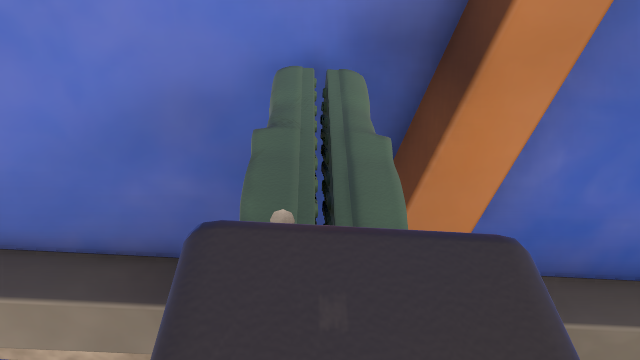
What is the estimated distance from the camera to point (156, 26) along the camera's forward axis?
0.191m

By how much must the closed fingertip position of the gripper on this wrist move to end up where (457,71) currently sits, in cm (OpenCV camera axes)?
(4.3, -0.9, 1.1)

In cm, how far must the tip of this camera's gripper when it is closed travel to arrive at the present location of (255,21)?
4.2

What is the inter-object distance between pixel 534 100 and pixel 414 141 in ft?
0.148

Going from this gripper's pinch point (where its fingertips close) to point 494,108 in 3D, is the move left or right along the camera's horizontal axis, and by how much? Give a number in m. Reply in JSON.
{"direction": "right", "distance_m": 0.052}

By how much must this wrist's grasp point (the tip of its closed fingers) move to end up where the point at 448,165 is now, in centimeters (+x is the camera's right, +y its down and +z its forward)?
(4.1, 2.0, 1.4)

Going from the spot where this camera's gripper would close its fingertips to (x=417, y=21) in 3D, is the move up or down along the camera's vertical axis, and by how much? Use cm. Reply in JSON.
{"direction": "up", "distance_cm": 2.8}

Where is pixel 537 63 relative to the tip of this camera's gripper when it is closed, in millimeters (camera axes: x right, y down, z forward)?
(62, -8, -5)

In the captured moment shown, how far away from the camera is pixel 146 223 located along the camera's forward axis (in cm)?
23.8

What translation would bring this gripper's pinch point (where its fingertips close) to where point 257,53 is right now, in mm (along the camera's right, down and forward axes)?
(-21, -19, 30)

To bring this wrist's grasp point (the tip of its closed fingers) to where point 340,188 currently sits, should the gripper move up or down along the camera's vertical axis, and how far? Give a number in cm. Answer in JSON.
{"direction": "down", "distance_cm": 2.7}

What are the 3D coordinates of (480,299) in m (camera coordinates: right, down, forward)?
(0.013, 0.009, 0.045)

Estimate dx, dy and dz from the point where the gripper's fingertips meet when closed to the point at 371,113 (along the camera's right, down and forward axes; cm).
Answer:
(1.9, 0.1, 4.3)

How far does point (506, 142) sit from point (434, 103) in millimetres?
28

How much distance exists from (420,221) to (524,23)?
0.072m

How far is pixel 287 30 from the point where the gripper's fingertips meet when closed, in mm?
37

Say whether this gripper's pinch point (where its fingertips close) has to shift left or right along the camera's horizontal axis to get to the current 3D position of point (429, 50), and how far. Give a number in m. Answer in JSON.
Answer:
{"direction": "right", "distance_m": 0.038}

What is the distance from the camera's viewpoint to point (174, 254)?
248 mm

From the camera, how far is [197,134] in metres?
0.214

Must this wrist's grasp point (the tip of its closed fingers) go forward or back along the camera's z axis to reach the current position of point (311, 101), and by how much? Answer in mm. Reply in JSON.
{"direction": "back", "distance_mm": 23}
